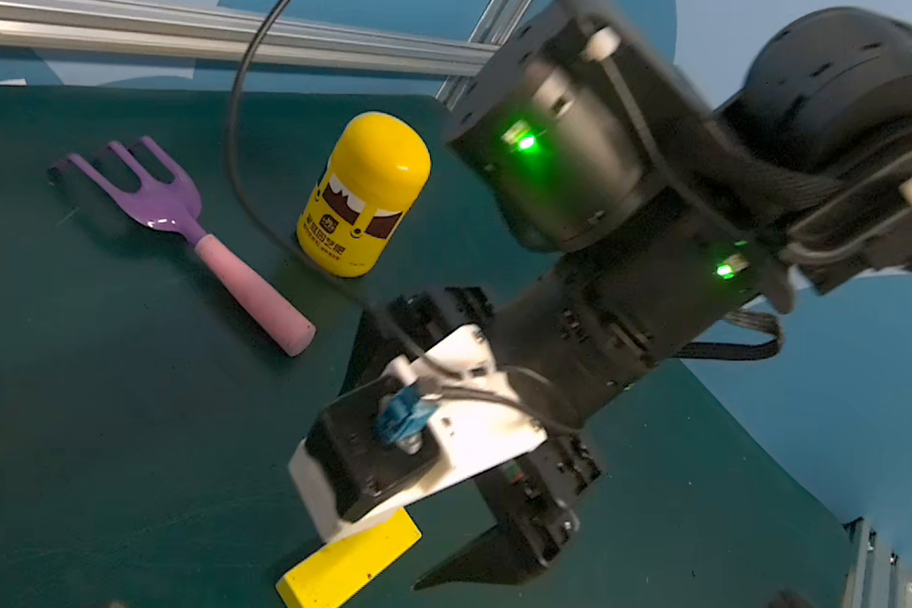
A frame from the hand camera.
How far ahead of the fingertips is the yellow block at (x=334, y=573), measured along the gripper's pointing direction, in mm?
About 161 mm

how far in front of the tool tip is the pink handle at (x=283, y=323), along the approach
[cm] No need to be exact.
About 29 cm

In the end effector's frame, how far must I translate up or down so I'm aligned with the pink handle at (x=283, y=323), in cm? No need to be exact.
Down: 15 cm

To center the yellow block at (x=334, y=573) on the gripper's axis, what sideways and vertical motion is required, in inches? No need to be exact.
Left: 2 in, down: 8 in

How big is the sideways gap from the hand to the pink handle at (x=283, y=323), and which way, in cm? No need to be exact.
Left: 11 cm

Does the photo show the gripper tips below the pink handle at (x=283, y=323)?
Yes

